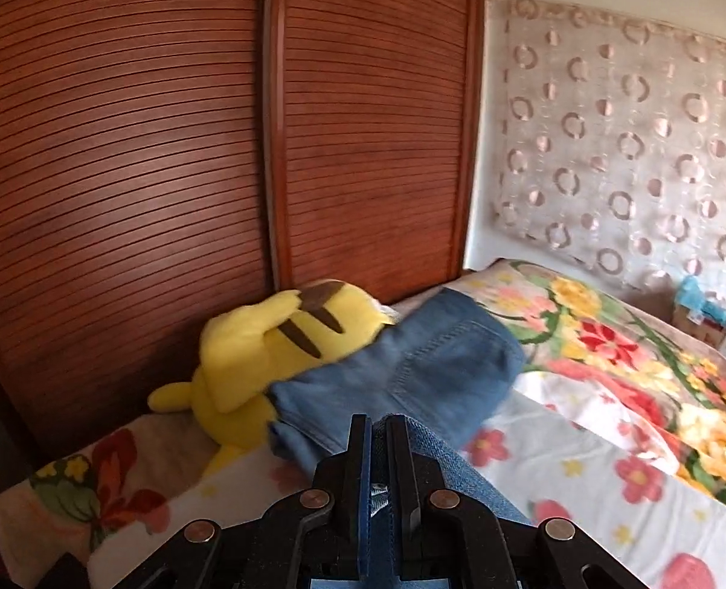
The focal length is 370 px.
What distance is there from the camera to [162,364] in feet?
2.375

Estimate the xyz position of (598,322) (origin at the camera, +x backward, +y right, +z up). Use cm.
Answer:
(-103.4, 73.7, -7.3)

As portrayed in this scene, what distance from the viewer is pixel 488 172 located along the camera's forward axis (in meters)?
2.036

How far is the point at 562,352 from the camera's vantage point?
35.43 inches

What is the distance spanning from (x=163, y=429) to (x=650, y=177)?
2027 mm

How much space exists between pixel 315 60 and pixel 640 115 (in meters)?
1.521

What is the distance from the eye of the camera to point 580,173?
1.630m

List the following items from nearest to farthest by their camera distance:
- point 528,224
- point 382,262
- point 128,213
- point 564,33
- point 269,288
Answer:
point 128,213
point 269,288
point 382,262
point 564,33
point 528,224

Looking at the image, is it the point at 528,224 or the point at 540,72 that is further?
the point at 528,224

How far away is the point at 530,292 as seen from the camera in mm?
1173

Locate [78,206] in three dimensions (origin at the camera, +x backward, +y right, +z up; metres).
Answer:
(-0.503, -0.483, 0.162)

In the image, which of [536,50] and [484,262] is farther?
[484,262]

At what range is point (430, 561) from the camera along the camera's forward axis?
6.7cm

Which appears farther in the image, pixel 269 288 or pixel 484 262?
pixel 484 262

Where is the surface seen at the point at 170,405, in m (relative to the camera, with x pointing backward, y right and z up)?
(-0.629, -0.365, -0.201)

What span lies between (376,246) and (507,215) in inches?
51.54

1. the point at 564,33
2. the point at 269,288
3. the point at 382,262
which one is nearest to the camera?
the point at 269,288

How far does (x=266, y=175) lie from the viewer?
750mm

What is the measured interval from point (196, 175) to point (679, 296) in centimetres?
192.5

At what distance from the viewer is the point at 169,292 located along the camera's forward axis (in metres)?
0.691

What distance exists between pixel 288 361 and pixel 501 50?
1.963 metres

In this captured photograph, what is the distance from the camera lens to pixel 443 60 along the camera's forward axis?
94.1 centimetres

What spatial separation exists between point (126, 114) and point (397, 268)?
0.852 metres
